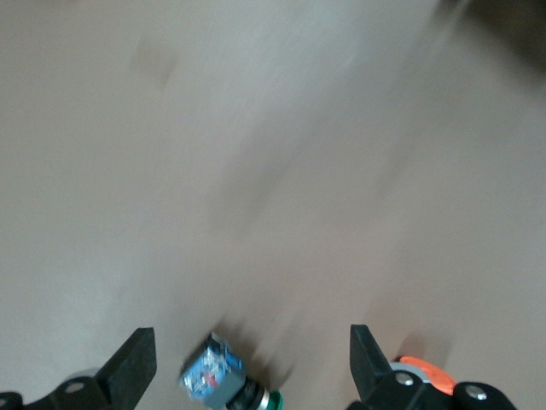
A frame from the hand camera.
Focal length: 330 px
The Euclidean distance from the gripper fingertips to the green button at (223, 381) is 3.8in.
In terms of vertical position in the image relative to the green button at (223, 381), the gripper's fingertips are further up.
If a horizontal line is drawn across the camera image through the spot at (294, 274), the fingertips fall below it.
